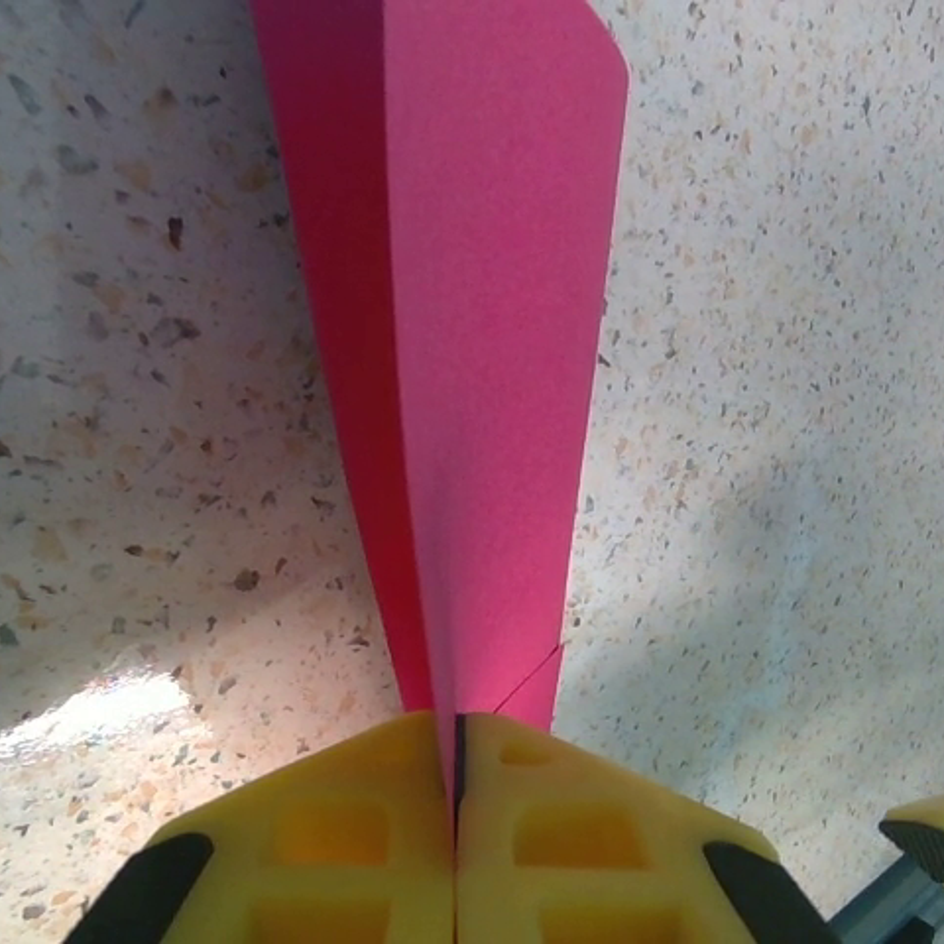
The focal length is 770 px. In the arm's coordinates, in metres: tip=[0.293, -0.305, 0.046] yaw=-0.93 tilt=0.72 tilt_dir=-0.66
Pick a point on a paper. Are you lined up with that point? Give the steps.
Paper: pixel (449, 132)
Going straight down, the gripper lands at: (308, 639)
Gap right in the image ≈ 0.019 m
Gap up in the image ≈ 0.073 m
Image right, in the arm's axes = (cos(yaw), sin(yaw)) = (cos(-0.93), sin(-0.93)) = (0.598, -0.802)
Image up, in the arm's axes = (-sin(yaw), cos(yaw)) = (0.802, 0.598)
Move = gap right × image right + gap up × image up = 0.019 × (0.598, -0.802) + 0.073 × (0.802, 0.598) = (0.070, 0.028) m
Goal = tip + move = (0.293, -0.305) + (0.070, 0.028) = (0.363, -0.277) m
Length of the move = √(0.070² + 0.028²) = 0.075 m
Lined up (within 0.02 m)? 0.075 ≥ 0.02, so no
